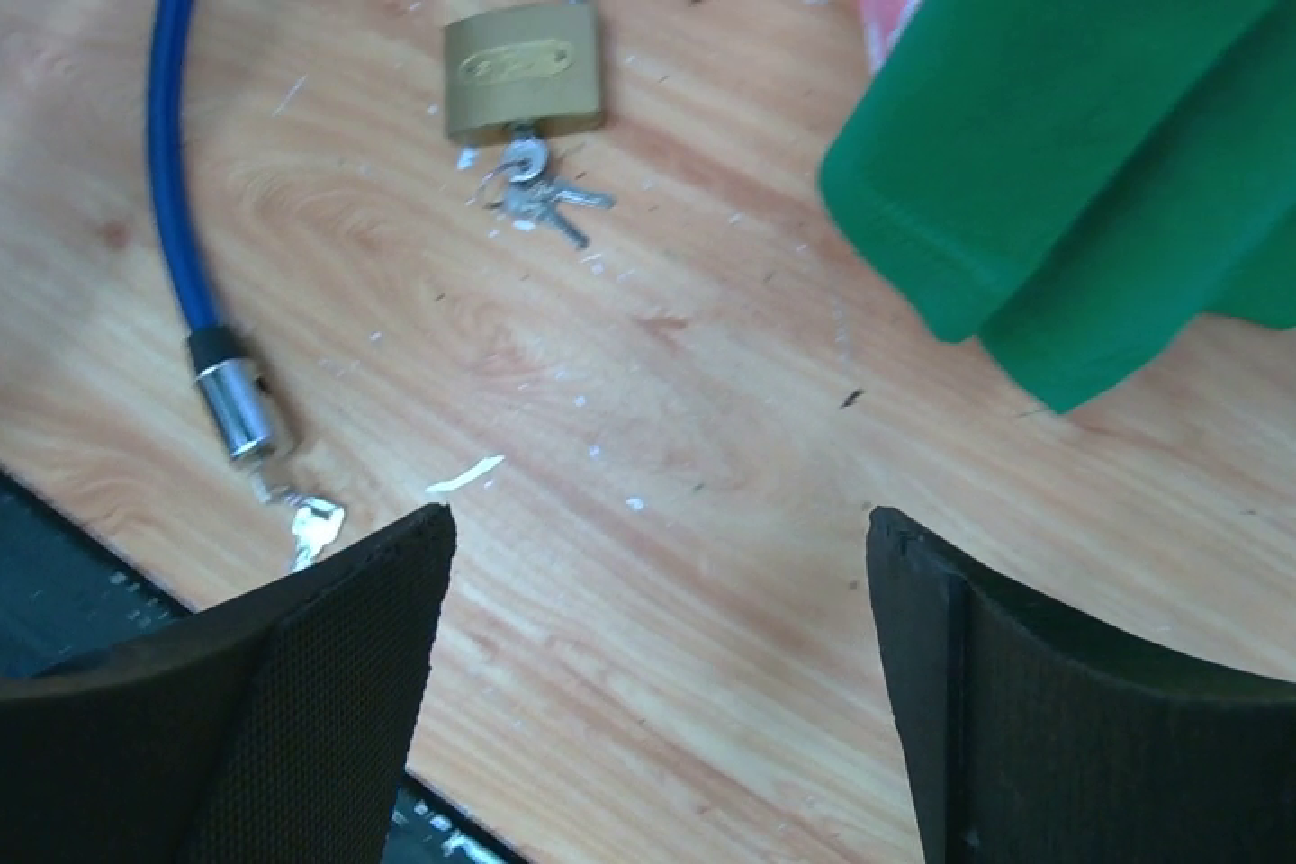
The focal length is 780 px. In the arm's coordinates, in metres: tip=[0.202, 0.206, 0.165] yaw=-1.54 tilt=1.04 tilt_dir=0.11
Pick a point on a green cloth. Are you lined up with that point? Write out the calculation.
Green cloth: at (1120, 166)
Spot straight below the gripper: (734, 543)
Error right in the image: about 0.080 m
Error up in the image: about 0.058 m
Image right, in the arm's axes = (cos(yaw), sin(yaw)) = (cos(-1.54), sin(-1.54)) = (0.031, -1.000)
Image up, in the arm's axes = (-sin(yaw), cos(yaw)) = (1.000, 0.031)
Move = error right * image right + error up * image up = 0.080 * (0.031, -1.000) + 0.058 * (1.000, 0.031) = (0.060, -0.078) m
New position = tip + move = (0.202, 0.206) + (0.060, -0.078) = (0.262, 0.128) m
Distance to move = sqrt(0.060^2 + (-0.078)^2) = 0.098 m
Lined up (within 0.02 m)? 0.098 >= 0.02, so no
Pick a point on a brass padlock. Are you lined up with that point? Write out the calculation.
Brass padlock: at (521, 49)
Spot straight below the gripper: (734, 543)
Error right in the image: about -0.083 m
Error up in the image: about 0.201 m
Image right, in the arm's axes = (cos(yaw), sin(yaw)) = (cos(-1.54), sin(-1.54)) = (0.031, -1.000)
Image up, in the arm's axes = (-sin(yaw), cos(yaw)) = (1.000, 0.031)
Move = error right * image right + error up * image up = -0.083 * (0.031, -1.000) + 0.201 * (1.000, 0.031) = (0.198, 0.089) m
New position = tip + move = (0.202, 0.206) + (0.198, 0.089) = (0.400, 0.295) m
Distance to move = sqrt(0.198^2 + 0.089^2) = 0.217 m
Lined up (within 0.02 m)? 0.217 >= 0.02, so no
